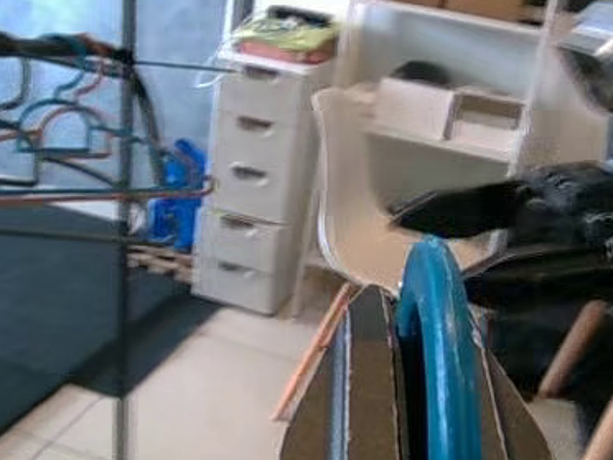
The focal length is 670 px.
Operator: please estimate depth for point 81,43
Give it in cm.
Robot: About 74.8 cm
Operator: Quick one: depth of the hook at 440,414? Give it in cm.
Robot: About 6.8 cm
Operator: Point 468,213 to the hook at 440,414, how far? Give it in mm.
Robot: About 279 mm
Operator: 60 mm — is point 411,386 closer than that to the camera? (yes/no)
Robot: No
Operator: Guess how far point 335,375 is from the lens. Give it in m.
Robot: About 0.082 m
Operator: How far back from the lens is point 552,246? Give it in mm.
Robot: About 298 mm
